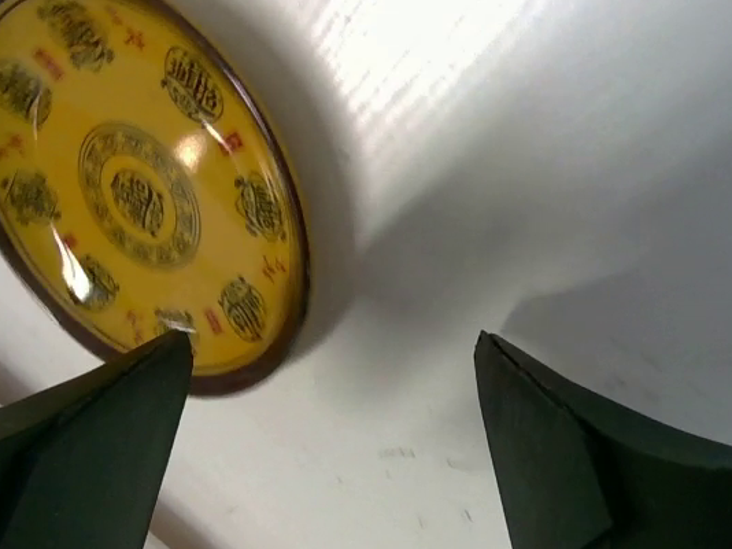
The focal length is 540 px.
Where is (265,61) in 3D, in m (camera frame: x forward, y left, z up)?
(0.151, 0.028, 0.060)

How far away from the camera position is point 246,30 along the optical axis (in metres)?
0.150

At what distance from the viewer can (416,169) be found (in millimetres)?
148

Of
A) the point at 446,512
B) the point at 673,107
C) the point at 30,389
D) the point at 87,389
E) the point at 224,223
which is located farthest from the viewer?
the point at 30,389

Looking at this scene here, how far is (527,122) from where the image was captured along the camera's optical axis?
13.2cm

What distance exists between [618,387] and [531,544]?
0.065 m

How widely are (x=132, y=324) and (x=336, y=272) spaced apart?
0.094 metres

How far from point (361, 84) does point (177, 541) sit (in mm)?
283

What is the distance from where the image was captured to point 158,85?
0.512 feet

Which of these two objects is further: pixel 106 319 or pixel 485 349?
pixel 106 319

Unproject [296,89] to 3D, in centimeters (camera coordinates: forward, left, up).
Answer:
(15.1, 2.0, 5.2)

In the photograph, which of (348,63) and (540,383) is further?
(348,63)

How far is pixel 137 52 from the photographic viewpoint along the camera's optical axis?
15.1cm

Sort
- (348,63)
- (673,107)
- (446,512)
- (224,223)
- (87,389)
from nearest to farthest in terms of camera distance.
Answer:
1. (87,389)
2. (673,107)
3. (348,63)
4. (224,223)
5. (446,512)

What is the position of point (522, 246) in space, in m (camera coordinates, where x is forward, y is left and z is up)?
(0.146, -0.042, 0.008)

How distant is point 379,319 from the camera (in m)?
0.176

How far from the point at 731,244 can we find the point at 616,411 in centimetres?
6.2

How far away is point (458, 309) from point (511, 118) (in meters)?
0.058

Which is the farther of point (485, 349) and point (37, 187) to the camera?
point (37, 187)

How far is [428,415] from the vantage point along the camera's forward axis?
0.186 metres

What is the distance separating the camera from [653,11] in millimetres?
113

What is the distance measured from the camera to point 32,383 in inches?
11.32

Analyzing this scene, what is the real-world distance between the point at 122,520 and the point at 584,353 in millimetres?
124
